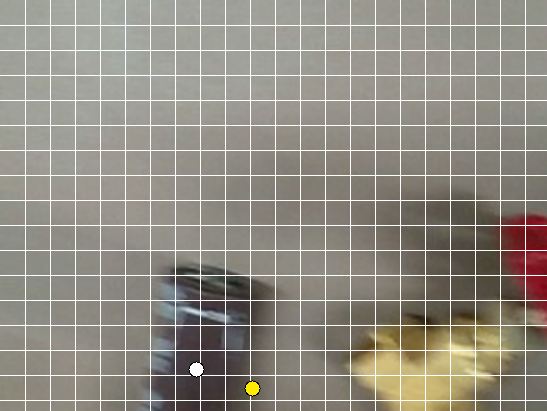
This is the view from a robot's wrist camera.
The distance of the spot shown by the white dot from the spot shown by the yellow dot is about 3 cm.
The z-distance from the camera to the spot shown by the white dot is 24 cm.
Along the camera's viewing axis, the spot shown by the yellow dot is 27 cm out.
